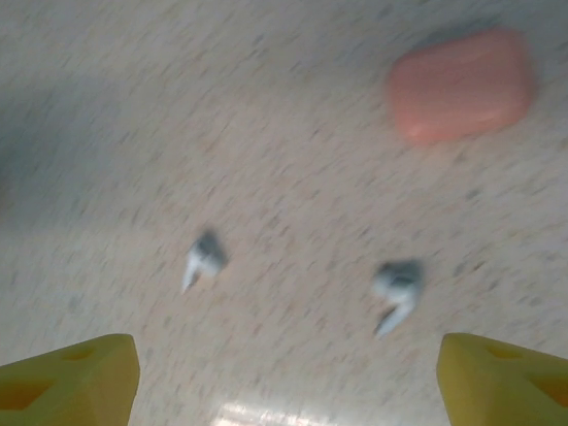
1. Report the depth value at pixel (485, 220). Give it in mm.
Roughly 189 mm.
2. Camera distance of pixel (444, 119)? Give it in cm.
Roughly 18.1 cm.
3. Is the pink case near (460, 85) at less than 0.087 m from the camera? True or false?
False.
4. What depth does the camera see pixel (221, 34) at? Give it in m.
Roughly 0.240 m.
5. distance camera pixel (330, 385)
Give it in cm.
Roughly 21.8 cm.
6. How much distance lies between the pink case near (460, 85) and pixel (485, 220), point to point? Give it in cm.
Roughly 6.3 cm.
